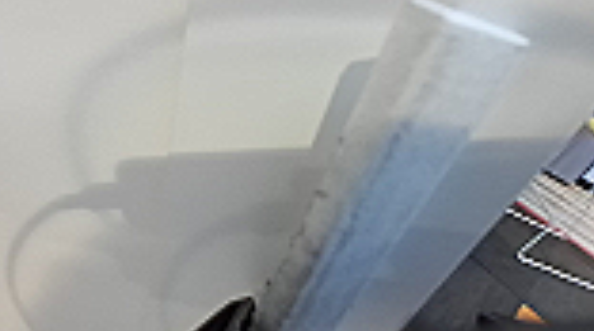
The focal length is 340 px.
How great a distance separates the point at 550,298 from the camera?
5.655 ft

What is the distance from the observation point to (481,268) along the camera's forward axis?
1.762 m

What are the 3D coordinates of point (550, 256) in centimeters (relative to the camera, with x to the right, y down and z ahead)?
(154.1, 55.7, 204.3)

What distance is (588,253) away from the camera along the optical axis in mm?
2211

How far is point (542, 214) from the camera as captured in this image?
2.427 metres

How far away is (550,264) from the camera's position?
1.981 metres

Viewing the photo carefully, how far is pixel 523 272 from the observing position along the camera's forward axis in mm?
1842

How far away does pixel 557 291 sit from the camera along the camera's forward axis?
5.867 ft

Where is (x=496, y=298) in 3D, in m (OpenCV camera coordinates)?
(0.961, 0.642, 1.614)

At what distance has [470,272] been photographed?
1.710 metres

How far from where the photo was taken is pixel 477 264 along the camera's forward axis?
178.4cm
